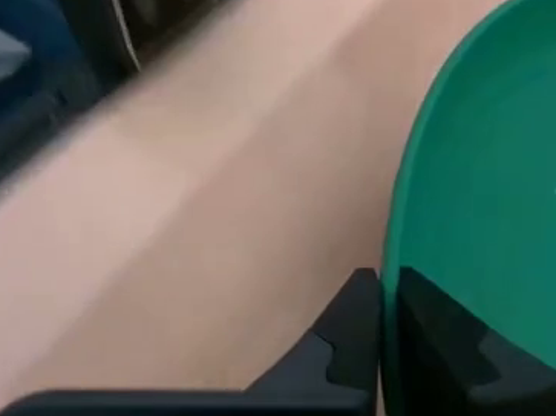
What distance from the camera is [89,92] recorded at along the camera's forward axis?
179 mm

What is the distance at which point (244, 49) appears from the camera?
19.5 centimetres

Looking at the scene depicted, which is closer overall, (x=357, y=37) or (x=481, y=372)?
(x=481, y=372)

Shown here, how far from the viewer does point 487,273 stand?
0.135 meters

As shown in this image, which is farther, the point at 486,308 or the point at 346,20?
the point at 346,20

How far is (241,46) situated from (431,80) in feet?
0.257

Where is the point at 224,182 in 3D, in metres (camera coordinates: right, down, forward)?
(-0.018, -0.009, 0.170)

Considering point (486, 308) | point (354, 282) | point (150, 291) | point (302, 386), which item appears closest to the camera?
point (302, 386)

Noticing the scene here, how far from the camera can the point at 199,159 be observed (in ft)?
0.567

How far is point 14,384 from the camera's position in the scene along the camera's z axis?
0.459 feet

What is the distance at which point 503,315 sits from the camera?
0.135 meters

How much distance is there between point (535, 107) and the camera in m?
0.148

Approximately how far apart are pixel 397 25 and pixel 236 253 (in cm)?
12.5

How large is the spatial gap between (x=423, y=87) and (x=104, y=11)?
0.394 feet

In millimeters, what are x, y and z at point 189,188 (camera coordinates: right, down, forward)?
(-29, -6, 168)

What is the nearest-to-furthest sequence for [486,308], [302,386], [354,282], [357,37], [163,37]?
1. [302,386]
2. [354,282]
3. [486,308]
4. [163,37]
5. [357,37]

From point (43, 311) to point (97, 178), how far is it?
4.4cm

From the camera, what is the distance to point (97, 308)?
0.150 meters

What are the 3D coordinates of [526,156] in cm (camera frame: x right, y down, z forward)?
(7.7, -1.6, 14.6)

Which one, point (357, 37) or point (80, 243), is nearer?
point (80, 243)

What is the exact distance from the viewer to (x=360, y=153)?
181 mm

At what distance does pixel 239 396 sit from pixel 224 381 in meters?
0.115

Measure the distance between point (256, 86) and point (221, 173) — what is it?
0.040 metres
